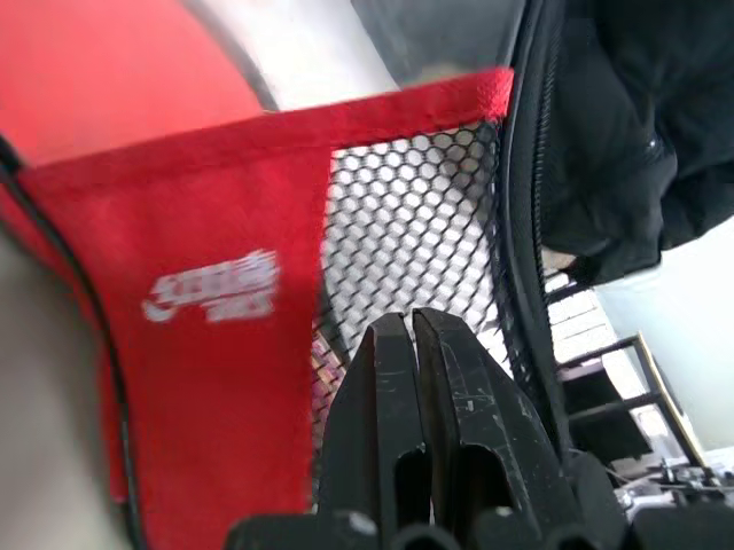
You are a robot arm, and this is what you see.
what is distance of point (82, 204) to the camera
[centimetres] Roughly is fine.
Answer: 13
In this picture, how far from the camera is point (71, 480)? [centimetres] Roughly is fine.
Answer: 12
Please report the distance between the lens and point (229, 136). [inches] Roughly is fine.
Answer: 5
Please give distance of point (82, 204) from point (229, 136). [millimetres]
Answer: 49
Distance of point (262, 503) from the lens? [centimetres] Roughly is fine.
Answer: 12
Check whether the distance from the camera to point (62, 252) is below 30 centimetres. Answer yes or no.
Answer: Yes
